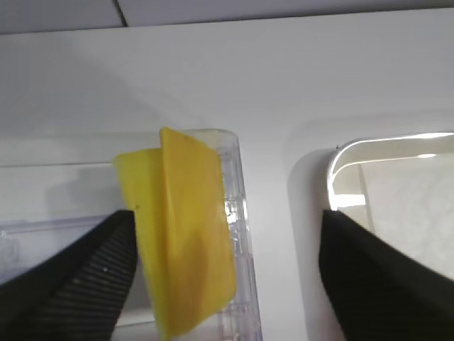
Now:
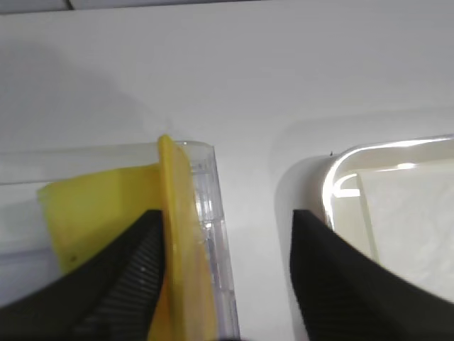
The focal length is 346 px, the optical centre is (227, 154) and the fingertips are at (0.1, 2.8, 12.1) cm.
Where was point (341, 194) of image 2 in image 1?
[343, 180]
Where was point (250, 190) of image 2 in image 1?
[267, 176]
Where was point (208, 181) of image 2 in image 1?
[232, 166]
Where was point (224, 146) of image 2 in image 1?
[246, 137]
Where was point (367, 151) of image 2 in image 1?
[365, 144]
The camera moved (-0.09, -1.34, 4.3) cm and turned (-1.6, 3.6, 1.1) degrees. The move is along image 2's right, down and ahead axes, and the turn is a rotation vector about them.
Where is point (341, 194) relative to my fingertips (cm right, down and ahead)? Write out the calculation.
In image 1: (343, 180)
Lens distortion: small
Without the rotation = (343, 180) rotated by (1.6, -3.6, -1.1) degrees = (319, 168)
Parallax in y = 168 - 194 = -26 px
Pixels from centre = 168 - 154 = 14 px
Depth = (focal length * move down - pixels from centre * move ahead) / parallax = (346 * (-1.34) - 14 * 4.3) / (-26) = (-463.64 - 60.2) / (-26) = -523.84 / (-26) = 20.1 cm
Right of the camera = (x - centre x) * depth / focal length = (341 - 227) * 20.1 / 346 = 6.6 cm
Down from the camera = (y - centre y) * depth / focal length = (194 - 154) * 20.1 / 346 = 2.3 cm
Offset = (right, down, depth) - fingertips = (6.6, 2.3, 20.1) - (0.1, 2.8, 12.1) = (6.5, -0.5, 8.0) cm
Would closing now pinch that exact spot? no
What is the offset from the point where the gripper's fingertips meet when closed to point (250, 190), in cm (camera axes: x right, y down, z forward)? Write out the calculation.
In image 1: (267, 176)
Lens distortion: small
Without the rotation = (267, 176) rotated by (1.6, -3.6, -1.1) degrees = (245, 166)
Parallax in y = 166 - 190 = -24 px
Pixels from centre = 166 - 154 = 12 px
Depth = (focal length * move down - pixels from centre * move ahead) / parallax = (346 * (-1.34) - 12 * 4.3) / (-24) = (-463.64 - 51.6) / (-24) = -515.24 / (-24) = 21.5 cm
Right of the camera = (x - centre x) * depth / focal length = (250 - 227) * 21.5 / 346 = 1.4 cm
Down from the camera = (y - centre y) * depth / focal length = (190 - 154) * 21.5 / 346 = 2.2 cm
Offset = (right, down, depth) - fingertips = (1.4, 2.2, 21.5) - (0.1, 2.8, 12.1) = (1.3, -0.6, 9.4) cm
Would closing now pinch that exact spot? no
